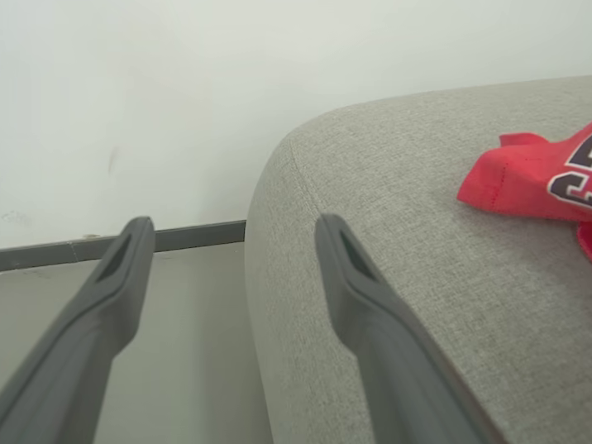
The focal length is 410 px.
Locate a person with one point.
no person in this image
